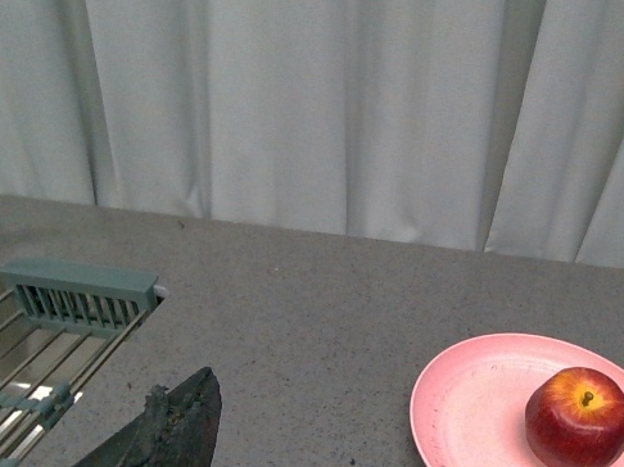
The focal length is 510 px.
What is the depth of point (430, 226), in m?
0.719
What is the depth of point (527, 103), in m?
0.596
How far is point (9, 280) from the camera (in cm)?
63.8
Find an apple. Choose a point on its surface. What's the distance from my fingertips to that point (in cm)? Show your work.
Where the fingertips would meet: pixel (432, 384), depth ≈ 10.2 cm
Apple: pixel (579, 412), depth ≈ 38.0 cm
Ahead = object depth - fingertip depth = 38.0 - 10.2 = 27.8 cm
Right of the fingertips ≈ 13.8 cm
Down from the fingertips ≈ 7.2 cm
Straight-line distance = sqrt(ahead^2 + right^2 + down^2) = sqrt(27.8^2 + 13.8^2 + 7.2^2) = 31.9 cm
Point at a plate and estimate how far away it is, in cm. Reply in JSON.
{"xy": [474, 389], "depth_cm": 48.8}
